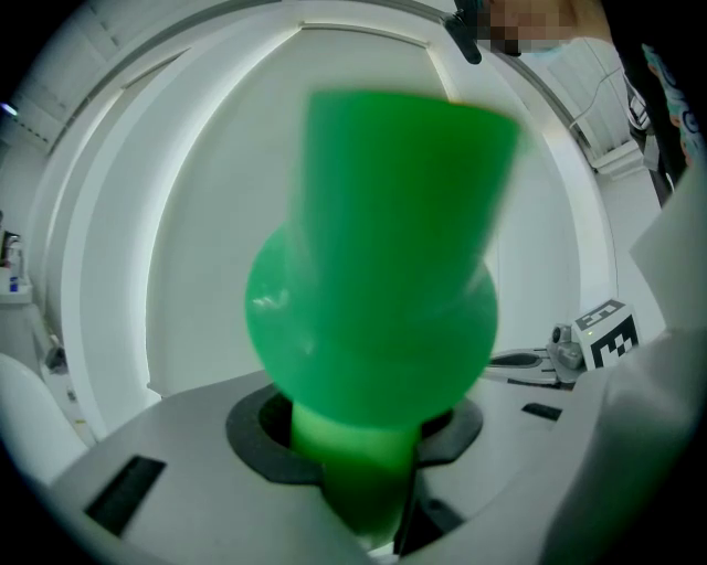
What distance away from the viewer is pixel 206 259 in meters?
0.272

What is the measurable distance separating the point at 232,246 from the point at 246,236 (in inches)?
1.40

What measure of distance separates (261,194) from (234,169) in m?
0.108

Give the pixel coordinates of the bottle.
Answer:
[376, 298]

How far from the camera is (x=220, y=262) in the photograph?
275 millimetres

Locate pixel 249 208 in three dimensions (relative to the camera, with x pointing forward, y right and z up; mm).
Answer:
(285, -208, 147)

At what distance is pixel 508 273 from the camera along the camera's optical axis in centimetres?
28.7

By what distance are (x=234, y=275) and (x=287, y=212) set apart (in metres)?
0.158

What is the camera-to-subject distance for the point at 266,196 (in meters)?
0.289

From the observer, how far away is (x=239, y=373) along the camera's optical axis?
27.1cm

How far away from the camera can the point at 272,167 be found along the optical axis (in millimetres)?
292

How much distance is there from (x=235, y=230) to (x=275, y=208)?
9.1cm

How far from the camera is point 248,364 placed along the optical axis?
27.5 centimetres

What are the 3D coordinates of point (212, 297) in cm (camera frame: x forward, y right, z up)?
(27.1, -27.9, -3.2)

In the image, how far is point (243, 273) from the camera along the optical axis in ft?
0.921
